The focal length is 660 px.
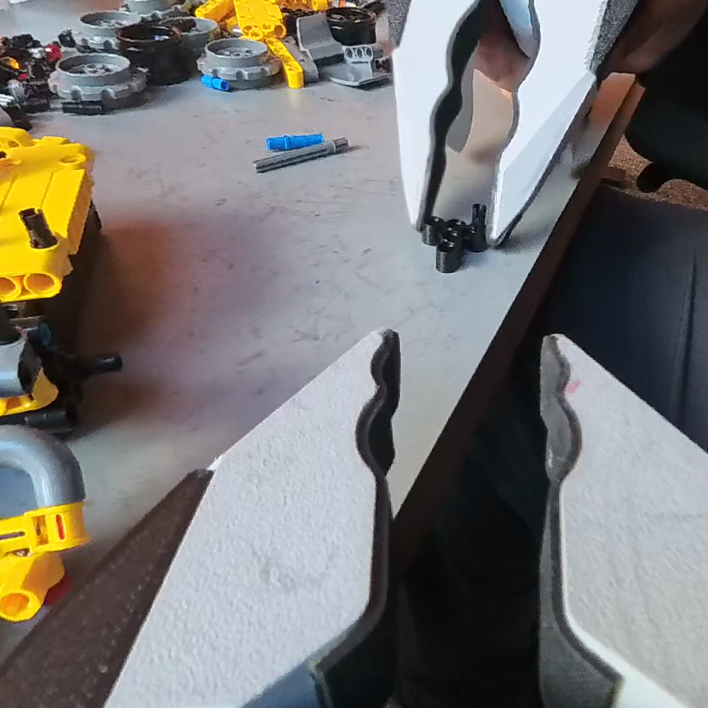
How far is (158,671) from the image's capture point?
0.070 m

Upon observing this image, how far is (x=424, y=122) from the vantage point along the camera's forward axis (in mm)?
234

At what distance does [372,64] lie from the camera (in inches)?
14.41

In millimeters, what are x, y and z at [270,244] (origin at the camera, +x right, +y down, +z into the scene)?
(-25, -37, 241)

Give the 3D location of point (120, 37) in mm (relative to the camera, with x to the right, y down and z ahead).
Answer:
(-104, -148, 350)

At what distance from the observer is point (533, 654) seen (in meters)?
0.511

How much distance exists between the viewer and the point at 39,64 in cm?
35.8

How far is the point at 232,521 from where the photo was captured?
88 mm

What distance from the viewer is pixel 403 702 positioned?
57.5cm

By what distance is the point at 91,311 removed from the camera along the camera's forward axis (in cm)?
21.4

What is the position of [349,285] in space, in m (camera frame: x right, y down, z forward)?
(0.001, -0.022, 0.220)

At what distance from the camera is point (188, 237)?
9.66 inches
